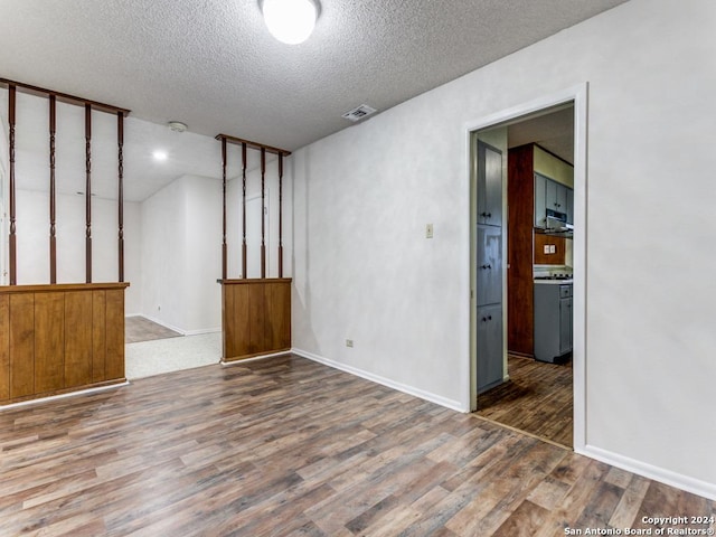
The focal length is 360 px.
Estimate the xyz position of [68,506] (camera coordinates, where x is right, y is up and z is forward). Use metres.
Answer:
(-1.36, -1.12, 1.70)

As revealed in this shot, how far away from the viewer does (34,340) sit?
301cm

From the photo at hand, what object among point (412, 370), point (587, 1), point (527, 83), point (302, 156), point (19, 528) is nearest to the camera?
point (19, 528)

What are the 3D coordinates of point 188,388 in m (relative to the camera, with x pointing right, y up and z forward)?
(-1.56, -1.11, 3.32)

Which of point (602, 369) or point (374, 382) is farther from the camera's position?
point (374, 382)

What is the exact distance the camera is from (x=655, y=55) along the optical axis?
6.28 feet

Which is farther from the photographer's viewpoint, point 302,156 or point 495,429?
point 302,156

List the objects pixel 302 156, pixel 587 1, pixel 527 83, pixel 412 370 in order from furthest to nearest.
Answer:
pixel 302 156
pixel 412 370
pixel 527 83
pixel 587 1

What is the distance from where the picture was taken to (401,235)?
3.31 m

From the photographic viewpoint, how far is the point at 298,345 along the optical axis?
4676mm

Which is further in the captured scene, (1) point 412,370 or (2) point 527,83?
(1) point 412,370

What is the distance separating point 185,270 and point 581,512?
6.12 m

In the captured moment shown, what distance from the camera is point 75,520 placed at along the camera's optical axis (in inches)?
62.9

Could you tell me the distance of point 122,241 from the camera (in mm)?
3490

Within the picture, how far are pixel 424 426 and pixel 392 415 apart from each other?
0.28 meters

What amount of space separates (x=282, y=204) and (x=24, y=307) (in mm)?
2916

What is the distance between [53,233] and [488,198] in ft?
12.7

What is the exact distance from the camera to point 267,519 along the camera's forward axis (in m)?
1.62

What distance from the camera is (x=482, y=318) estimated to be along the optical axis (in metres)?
3.22

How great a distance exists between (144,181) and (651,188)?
23.3ft

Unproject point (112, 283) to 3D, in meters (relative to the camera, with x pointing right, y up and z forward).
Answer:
(-2.35, -0.14, 3.45)

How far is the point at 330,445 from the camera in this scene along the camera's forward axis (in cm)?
227

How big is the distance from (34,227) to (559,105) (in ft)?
30.3
